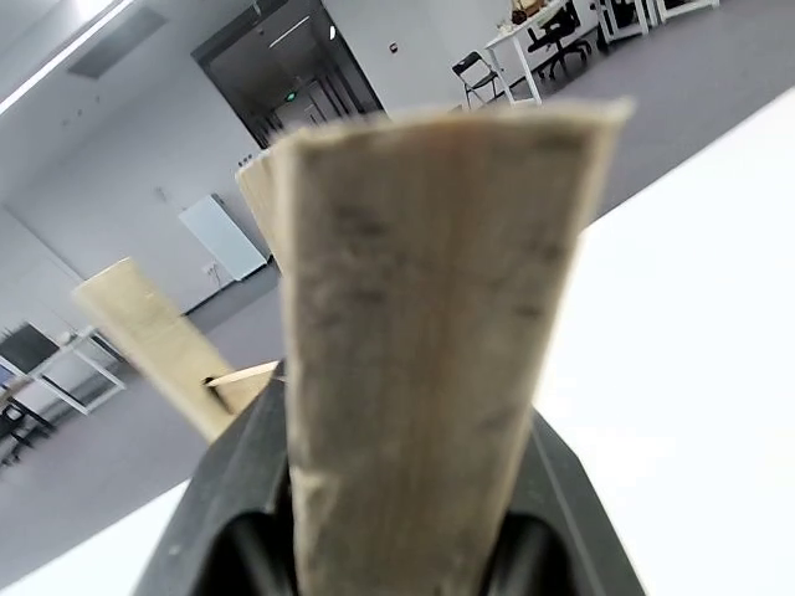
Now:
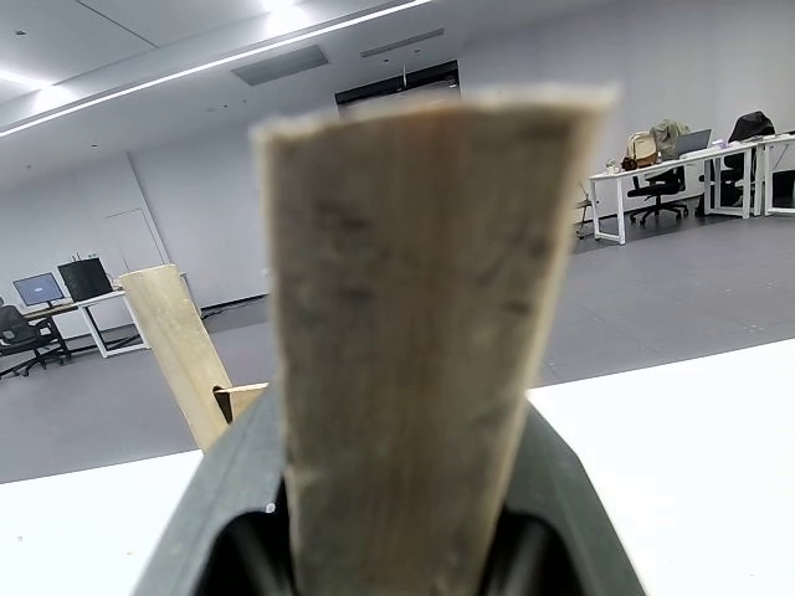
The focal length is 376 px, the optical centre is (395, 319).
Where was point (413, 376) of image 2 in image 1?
moved
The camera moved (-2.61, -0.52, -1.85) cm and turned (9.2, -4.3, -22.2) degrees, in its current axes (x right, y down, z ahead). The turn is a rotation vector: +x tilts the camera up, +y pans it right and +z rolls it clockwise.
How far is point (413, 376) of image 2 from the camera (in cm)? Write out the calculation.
In image 1: it moved, so can't triangulate
Depth by eye ≈ 10.7 cm
